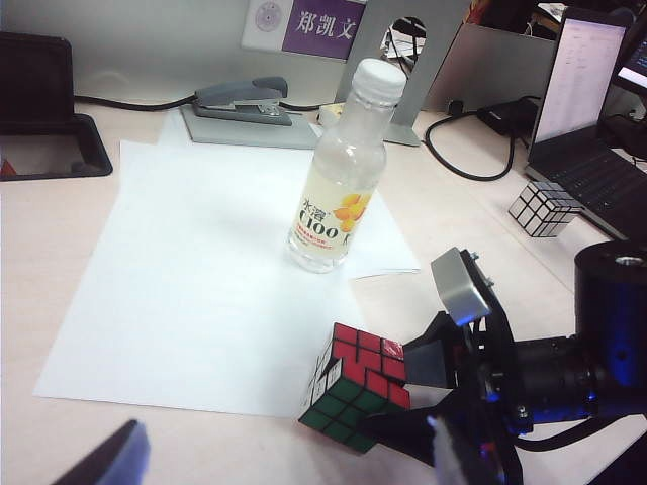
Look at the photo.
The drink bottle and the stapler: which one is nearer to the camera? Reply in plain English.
Pretty sure it's the drink bottle.
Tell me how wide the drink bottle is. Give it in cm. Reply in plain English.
About 6.2 centimetres across.
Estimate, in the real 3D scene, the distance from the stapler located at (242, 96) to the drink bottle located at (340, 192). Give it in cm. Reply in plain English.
It comes to 28.7 centimetres.
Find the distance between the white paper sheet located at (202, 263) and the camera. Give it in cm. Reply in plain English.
The camera is 42.4 centimetres from the white paper sheet.
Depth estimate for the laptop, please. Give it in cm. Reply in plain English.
It's roughly 98.3 centimetres from the lens.
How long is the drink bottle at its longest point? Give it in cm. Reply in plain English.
close to 20.4 centimetres
